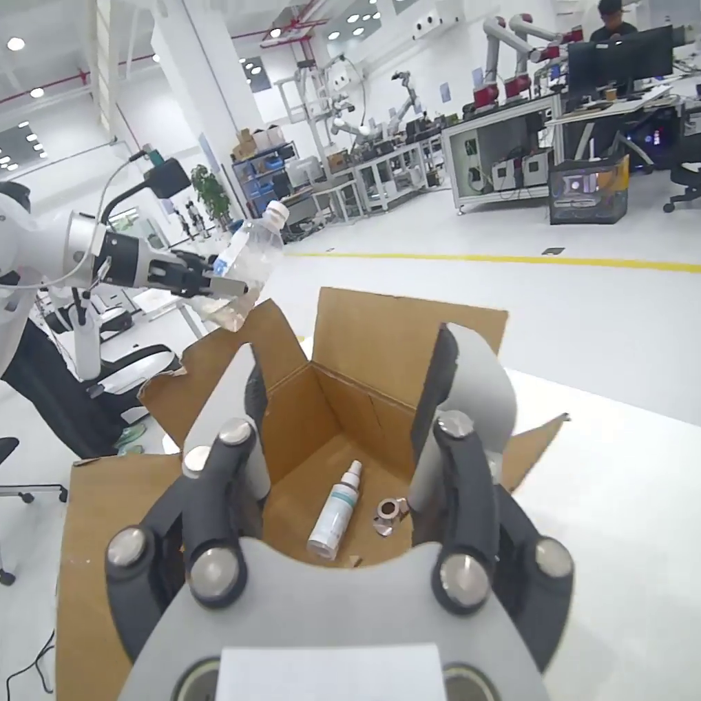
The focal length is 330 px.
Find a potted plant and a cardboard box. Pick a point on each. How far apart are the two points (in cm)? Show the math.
Potted plant: at (208, 185), depth ≈ 634.1 cm
Cardboard box: at (323, 435), depth ≈ 58.2 cm
Difference in the image plane ≈ 426.4 cm
Depth difference = 634.1 - 58.2 = 575.9 cm
Total distance = √(difference in the image plane² + depth difference²) = √(426.4² + 575.9²) = 716.6 cm
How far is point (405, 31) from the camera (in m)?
5.316
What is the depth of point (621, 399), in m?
1.142
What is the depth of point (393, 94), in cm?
570.0
